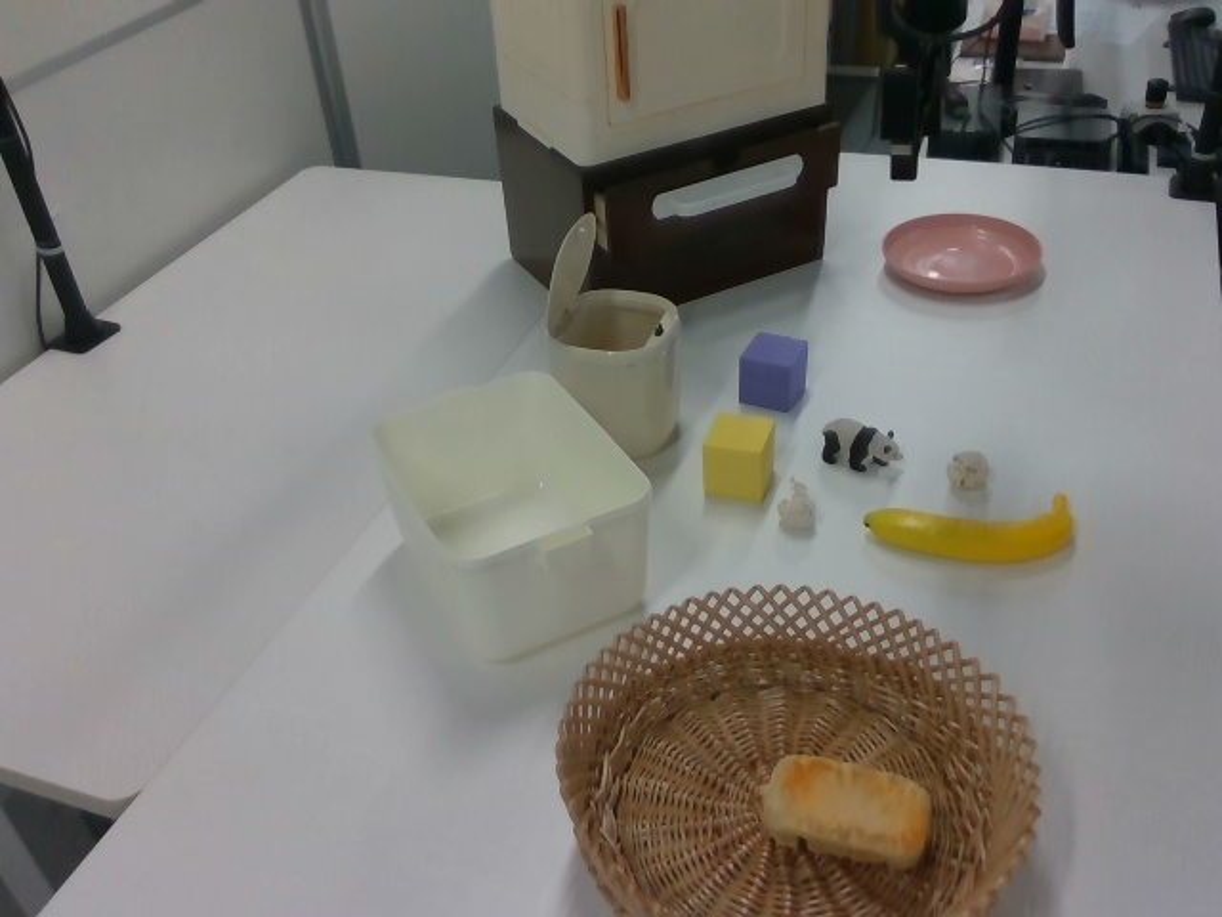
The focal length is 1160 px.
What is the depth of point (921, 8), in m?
0.908
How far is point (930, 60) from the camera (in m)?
0.948
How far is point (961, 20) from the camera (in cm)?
92.4
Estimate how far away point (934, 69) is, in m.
0.946
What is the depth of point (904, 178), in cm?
98.7
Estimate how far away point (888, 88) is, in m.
0.924
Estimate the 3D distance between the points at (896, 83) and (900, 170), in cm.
8.2
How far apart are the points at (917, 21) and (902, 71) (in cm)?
4.1
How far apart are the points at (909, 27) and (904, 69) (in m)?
0.036
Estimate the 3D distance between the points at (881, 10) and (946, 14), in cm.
5.1
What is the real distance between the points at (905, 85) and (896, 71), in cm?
1.3
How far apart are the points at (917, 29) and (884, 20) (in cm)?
2.8
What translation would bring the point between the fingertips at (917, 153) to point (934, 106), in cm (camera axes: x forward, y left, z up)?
1.2, -1.8, 4.5
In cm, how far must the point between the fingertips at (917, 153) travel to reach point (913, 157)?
5.4
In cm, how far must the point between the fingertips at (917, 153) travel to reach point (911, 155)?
5.5
